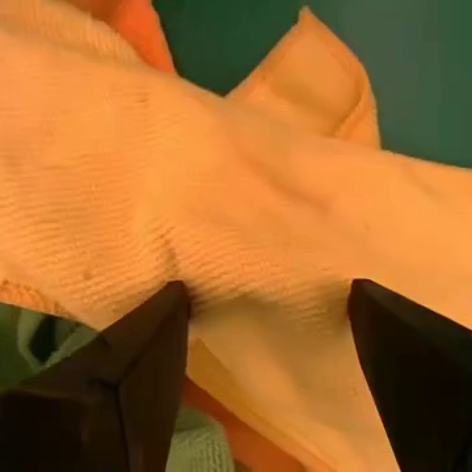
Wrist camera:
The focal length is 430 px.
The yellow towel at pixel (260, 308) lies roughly 0.6 cm from the fingertips.
